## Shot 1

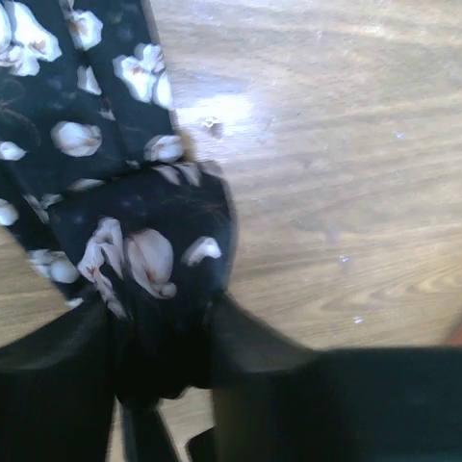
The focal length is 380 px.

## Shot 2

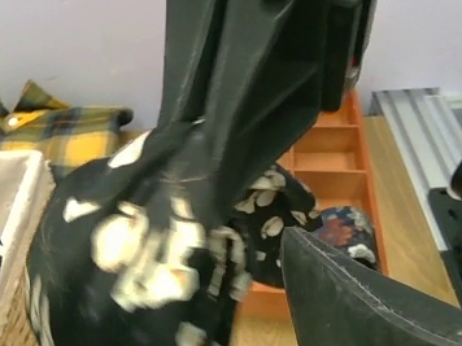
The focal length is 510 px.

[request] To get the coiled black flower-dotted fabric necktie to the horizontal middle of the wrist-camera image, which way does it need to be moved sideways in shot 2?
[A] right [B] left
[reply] A
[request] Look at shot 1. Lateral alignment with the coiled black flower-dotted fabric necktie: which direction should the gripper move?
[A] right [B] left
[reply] B
